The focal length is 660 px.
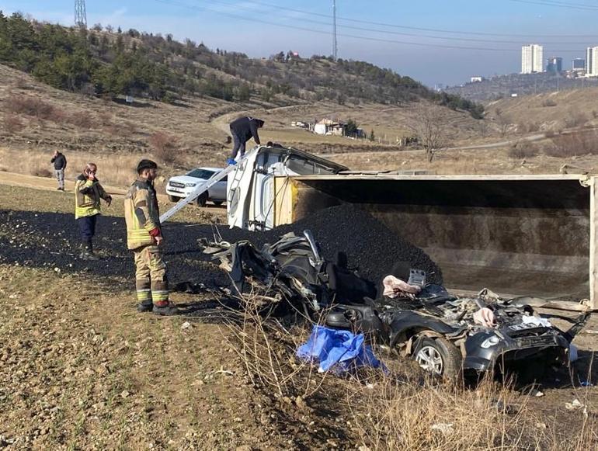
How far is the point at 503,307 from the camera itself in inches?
290

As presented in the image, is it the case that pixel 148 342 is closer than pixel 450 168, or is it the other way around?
pixel 148 342

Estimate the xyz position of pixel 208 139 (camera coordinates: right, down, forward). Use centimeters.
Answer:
(-729, -695, 5328)

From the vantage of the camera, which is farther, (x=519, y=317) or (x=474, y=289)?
(x=474, y=289)

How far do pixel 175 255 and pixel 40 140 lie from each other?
33.9m

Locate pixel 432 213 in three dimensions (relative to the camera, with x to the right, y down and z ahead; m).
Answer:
(2.32, -0.20, 11.52)

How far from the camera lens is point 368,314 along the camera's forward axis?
7.30m

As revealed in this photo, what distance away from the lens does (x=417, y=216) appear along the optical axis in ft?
38.5

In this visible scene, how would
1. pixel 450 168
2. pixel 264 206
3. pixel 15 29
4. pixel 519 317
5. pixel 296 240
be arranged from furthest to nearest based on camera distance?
1. pixel 15 29
2. pixel 450 168
3. pixel 264 206
4. pixel 296 240
5. pixel 519 317

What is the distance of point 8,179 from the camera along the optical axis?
914 inches

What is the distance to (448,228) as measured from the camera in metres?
11.4

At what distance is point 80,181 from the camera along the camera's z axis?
33.1ft

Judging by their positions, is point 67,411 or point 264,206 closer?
point 67,411

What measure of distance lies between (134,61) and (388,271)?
2811 inches

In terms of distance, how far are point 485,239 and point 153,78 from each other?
6531 cm

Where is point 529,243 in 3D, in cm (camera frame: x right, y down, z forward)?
(358, 28, 1029)

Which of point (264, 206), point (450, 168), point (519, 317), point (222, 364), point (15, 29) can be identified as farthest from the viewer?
point (15, 29)

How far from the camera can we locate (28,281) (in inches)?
331

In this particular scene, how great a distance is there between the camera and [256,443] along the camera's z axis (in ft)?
14.4

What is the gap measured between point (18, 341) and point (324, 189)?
24.5 feet

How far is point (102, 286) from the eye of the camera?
835 centimetres

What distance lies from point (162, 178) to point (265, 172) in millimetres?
19830

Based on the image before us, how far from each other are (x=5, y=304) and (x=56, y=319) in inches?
36.5
